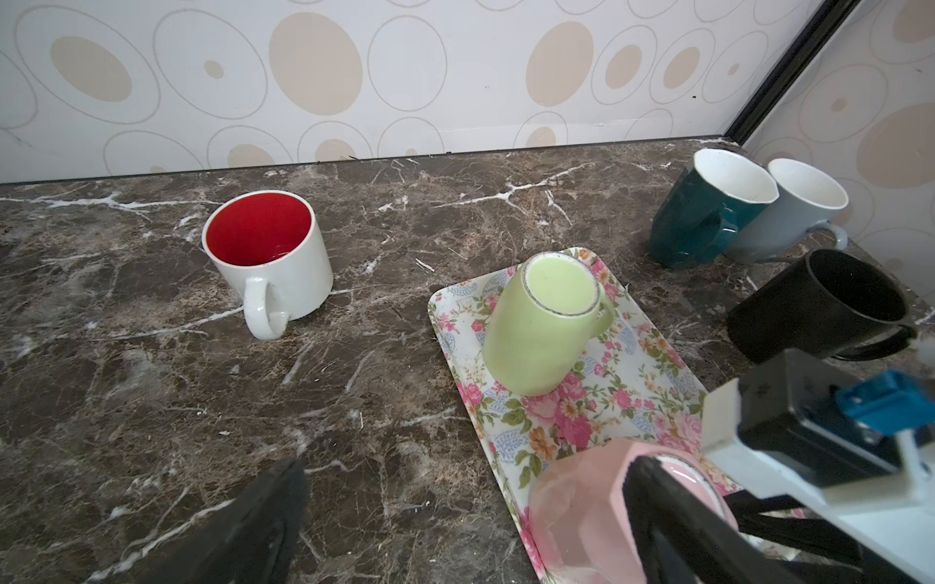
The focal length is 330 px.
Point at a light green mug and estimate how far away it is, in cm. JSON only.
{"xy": [553, 311], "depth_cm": 22.0}
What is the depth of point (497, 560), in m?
0.230
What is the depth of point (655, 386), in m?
0.313
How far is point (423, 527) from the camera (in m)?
0.235
